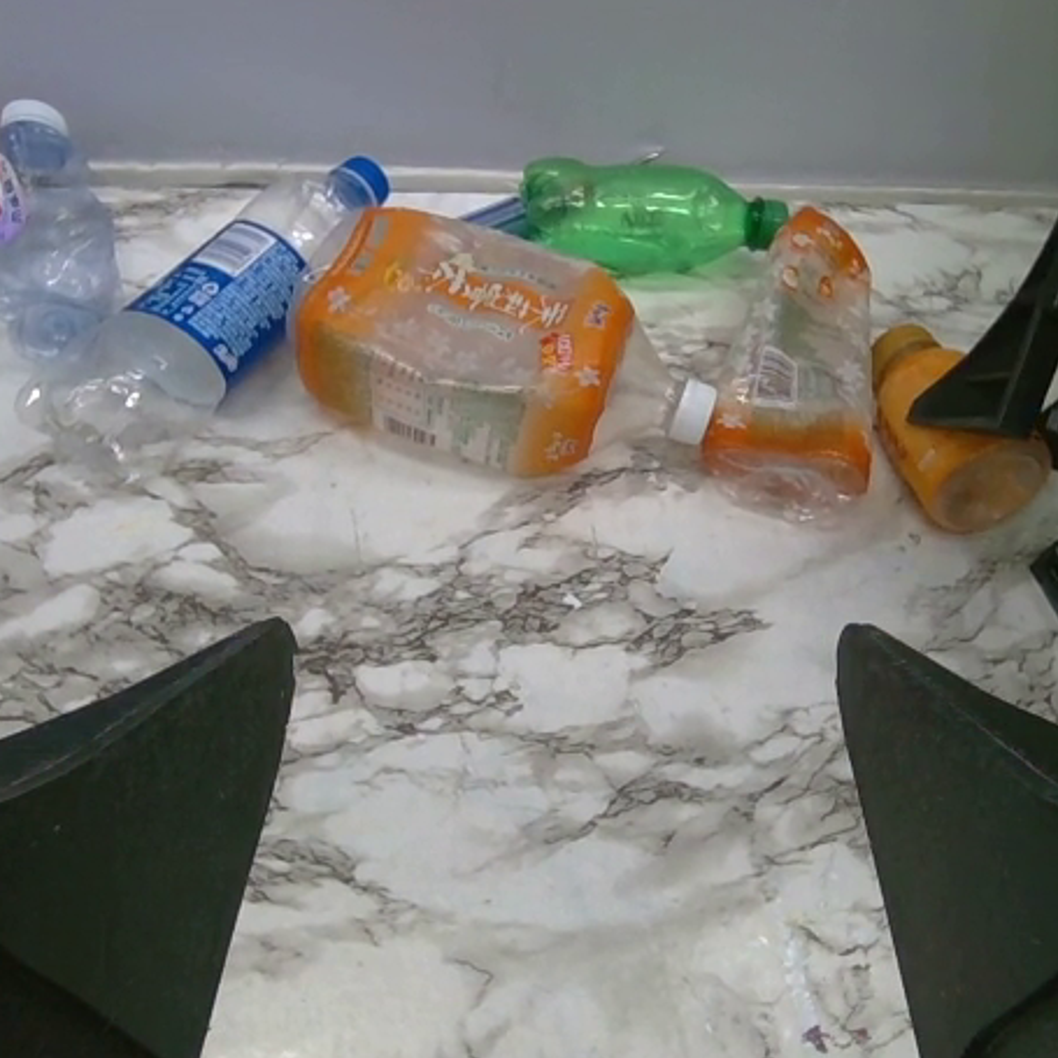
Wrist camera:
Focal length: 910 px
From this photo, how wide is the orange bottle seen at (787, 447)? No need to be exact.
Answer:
My estimate is 3in.
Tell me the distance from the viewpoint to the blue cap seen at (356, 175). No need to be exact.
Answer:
About 20in from the camera.
